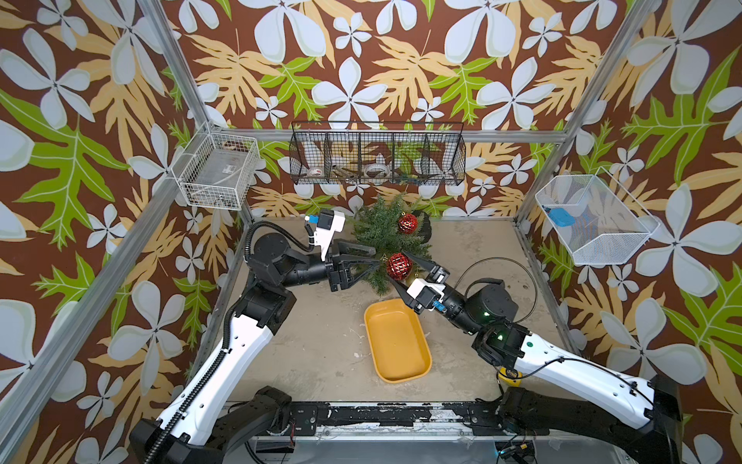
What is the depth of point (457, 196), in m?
1.184
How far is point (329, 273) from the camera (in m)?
0.510
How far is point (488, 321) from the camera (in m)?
0.488
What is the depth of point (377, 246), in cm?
78.6
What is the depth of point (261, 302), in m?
0.498
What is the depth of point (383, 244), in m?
0.795
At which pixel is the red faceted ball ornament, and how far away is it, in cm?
(407, 224), 72.5 cm
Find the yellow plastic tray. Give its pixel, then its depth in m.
(389, 324), 0.916 m
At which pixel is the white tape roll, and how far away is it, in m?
(374, 169), 1.007 m
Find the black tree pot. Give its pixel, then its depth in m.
(426, 229), 1.115 m
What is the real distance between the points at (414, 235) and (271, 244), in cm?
39.4
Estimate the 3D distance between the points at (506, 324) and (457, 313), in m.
0.091
